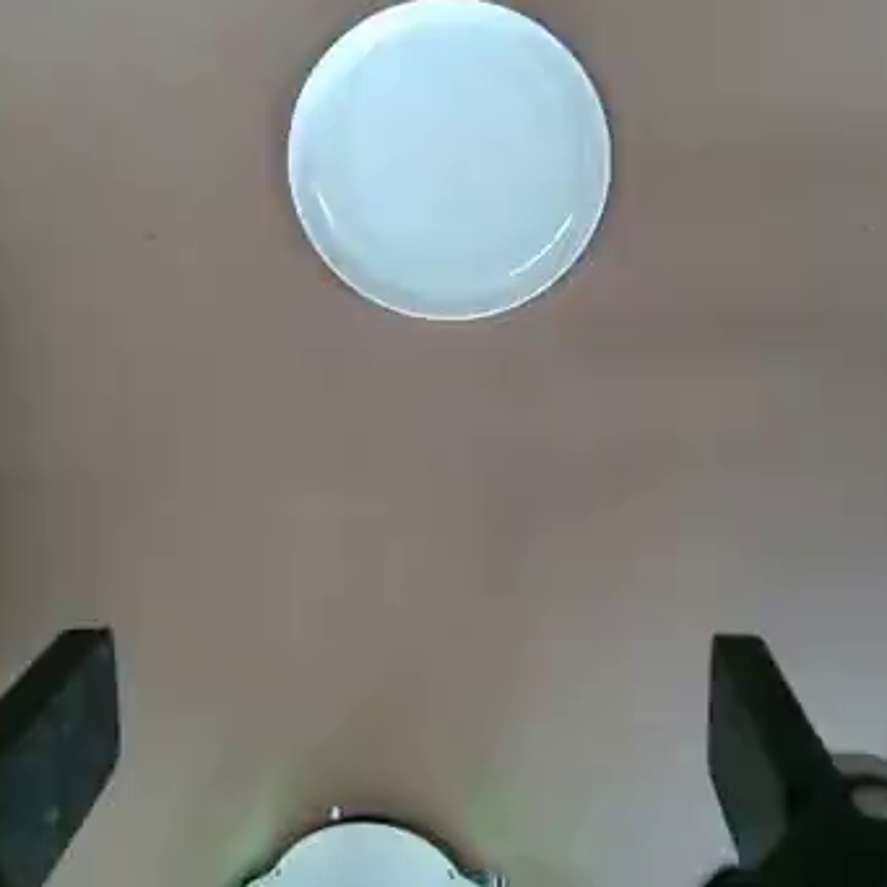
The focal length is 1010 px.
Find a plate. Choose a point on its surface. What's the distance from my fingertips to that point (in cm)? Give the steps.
Where the fingertips would meet: at (419, 648), depth: about 15.6 cm
Plate: at (448, 131), depth: about 58.1 cm
Ahead = object depth - fingertip depth = 58.1 - 15.6 = 42.5 cm
Right of the fingertips: about -0.5 cm
Down from the fingertips: about -16.0 cm
Total distance = sqrt(ahead^2 + right^2 + down^2) = sqrt(42.5^2 + (-0.5)^2 + (-16.0)^2) = 45.4 cm
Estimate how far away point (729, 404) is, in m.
0.640
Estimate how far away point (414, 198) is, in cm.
59.3
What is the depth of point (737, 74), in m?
0.583
